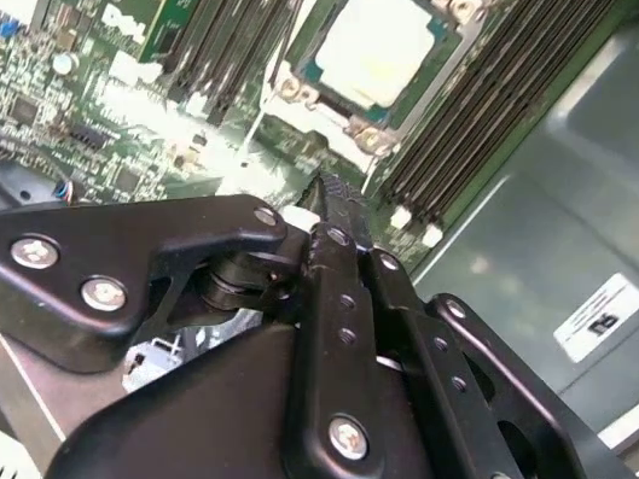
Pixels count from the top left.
[request] Compare the spot at pixel 104,214 with the spot at pixel 384,185: which one is closer to the camera?
[reply] the spot at pixel 104,214
[request] Compare the spot at pixel 452,383 with the spot at pixel 259,291: which one is closer to the camera?
[reply] the spot at pixel 452,383
[request] How far off is the spot at pixel 384,185 from the spot at pixel 452,383 (inches)?
[reply] 6.9in
[request] depth of the spot at pixel 574,36
Give it in inches.
[reply] 8.8in
[request] how far away is the spot at pixel 627,23 from the camera in this shot
Give it in inches.
[reply] 8.7in
[request] Depth of the spot at pixel 491,1 from the viewer (inches)?
[reply] 8.4in
